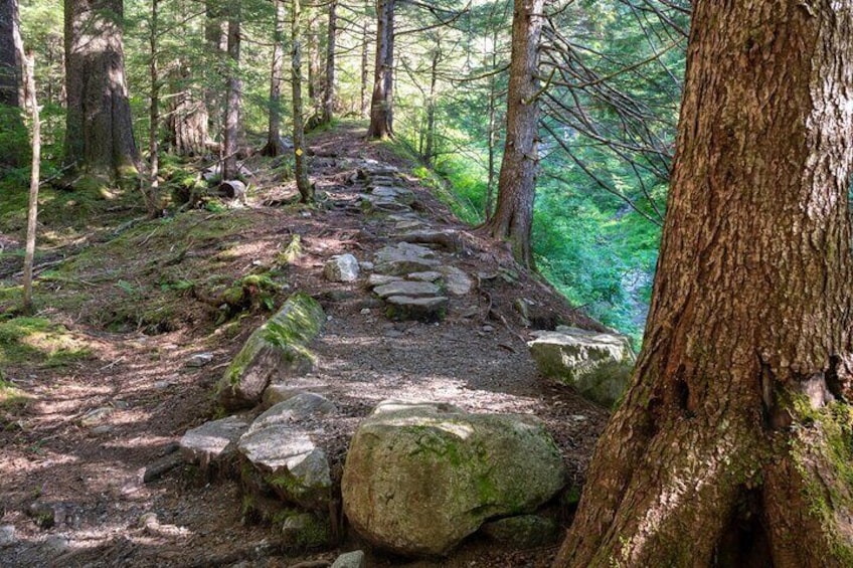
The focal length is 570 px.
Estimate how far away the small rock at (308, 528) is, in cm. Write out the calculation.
Endpoints: (280, 533), (330, 533)
True size ≈ 26.4 cm
Size in pixels = 330 − 280 = 50 px
Depth = focal length × true size ÷ size in pixels = 570 × 26.4 ÷ 50 = 301.0 cm
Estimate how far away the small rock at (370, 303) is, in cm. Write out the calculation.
Endpoints: (355, 303), (383, 303)
True size ≈ 30.9 cm
Size in pixels = 383 − 355 = 28 px
Depth = focal length × true size ÷ size in pixels = 570 × 30.9 ÷ 28 = 629.0 cm
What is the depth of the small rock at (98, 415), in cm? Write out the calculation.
Endpoints: (81, 424), (113, 409)
True size ≈ 29.7 cm
Size in pixels = √((113 − 81)² + (424 − 409)²) = 35 px
Depth = focal length × true size ÷ size in pixels = 570 × 29.7 ÷ 35 = 483.7 cm
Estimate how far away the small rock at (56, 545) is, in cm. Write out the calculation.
Endpoints: (43, 543), (69, 543)
True size ≈ 14.7 cm
Size in pixels = 69 − 43 = 26 px
Depth = focal length × true size ÷ size in pixels = 570 × 14.7 ÷ 26 = 322.3 cm
